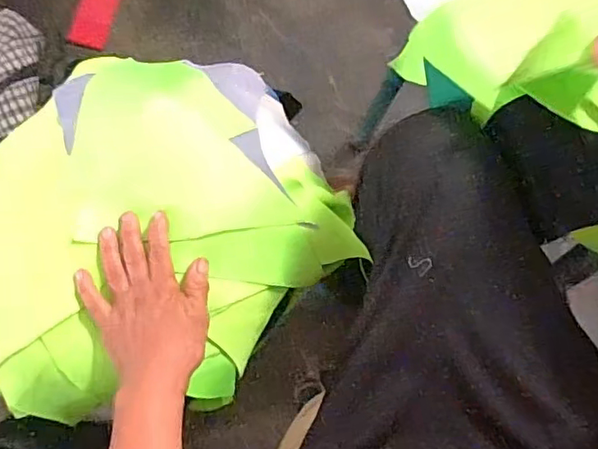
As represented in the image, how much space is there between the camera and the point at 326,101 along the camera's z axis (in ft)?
3.167

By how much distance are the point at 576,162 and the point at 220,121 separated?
1.046 feet

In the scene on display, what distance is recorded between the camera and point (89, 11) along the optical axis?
3.222 ft

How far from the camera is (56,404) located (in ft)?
1.713

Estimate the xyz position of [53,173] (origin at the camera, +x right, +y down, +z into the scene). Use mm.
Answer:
(-241, -50, 548)

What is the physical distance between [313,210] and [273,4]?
59.2 centimetres

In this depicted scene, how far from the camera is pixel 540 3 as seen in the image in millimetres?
485

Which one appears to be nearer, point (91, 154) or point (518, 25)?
point (518, 25)

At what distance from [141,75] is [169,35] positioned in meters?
0.432

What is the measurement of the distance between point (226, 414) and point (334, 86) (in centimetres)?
55.6

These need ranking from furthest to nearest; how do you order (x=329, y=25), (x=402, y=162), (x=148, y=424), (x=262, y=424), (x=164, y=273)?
(x=329, y=25) > (x=262, y=424) > (x=164, y=273) > (x=402, y=162) > (x=148, y=424)

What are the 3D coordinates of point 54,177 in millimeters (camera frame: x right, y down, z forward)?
(-240, -46, 548)

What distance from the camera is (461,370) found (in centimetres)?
42.2

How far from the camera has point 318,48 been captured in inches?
38.34

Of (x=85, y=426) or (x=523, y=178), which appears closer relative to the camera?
(x=523, y=178)

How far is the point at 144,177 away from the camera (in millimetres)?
538

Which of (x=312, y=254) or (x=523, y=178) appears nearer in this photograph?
(x=523, y=178)

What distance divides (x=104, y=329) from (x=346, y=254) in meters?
0.233

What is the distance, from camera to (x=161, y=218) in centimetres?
51.8

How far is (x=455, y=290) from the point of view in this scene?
0.433 metres

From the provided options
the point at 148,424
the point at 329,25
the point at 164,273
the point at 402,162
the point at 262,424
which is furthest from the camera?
the point at 329,25

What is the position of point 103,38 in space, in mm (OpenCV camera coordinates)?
(-339, -321, 965)
